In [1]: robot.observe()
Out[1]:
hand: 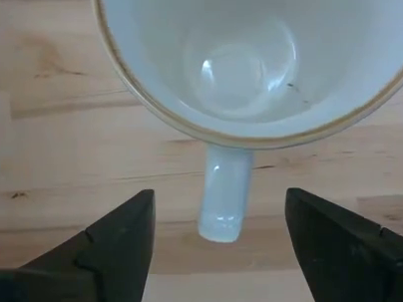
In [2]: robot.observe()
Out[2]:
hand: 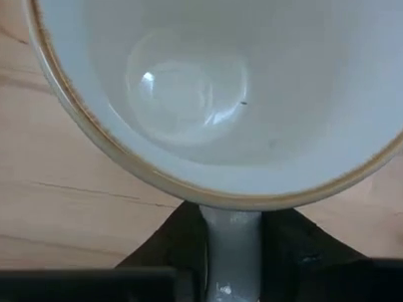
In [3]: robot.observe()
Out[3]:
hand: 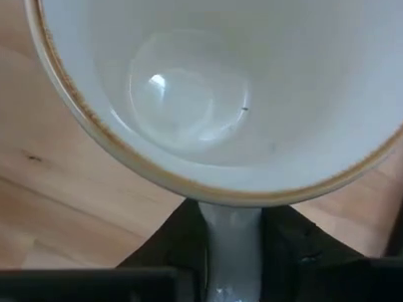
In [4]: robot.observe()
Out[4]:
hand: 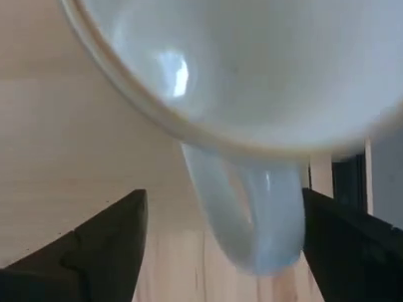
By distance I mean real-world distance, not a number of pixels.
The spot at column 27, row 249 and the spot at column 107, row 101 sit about 3 in from each other.
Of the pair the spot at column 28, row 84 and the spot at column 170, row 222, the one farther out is the spot at column 170, row 222.
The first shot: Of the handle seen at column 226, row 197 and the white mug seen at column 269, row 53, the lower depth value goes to the handle.
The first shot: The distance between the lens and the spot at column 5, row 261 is 9 in.
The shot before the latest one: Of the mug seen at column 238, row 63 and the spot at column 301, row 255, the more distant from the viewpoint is the mug seen at column 238, row 63.
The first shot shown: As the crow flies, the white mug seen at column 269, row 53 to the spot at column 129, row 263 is 6 in.
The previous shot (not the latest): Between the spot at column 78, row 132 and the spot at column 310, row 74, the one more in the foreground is the spot at column 310, row 74.
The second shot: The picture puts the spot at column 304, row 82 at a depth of 4 in.
